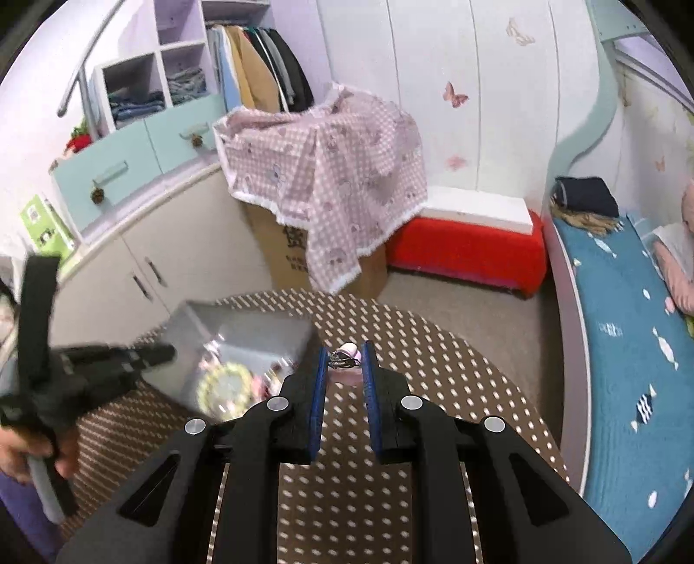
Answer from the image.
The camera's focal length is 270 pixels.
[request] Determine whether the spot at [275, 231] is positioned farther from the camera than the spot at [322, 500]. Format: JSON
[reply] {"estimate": true}
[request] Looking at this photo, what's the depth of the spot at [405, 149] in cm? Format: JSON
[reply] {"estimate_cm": 102}
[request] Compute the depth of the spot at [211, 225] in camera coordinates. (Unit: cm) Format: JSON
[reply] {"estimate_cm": 90}
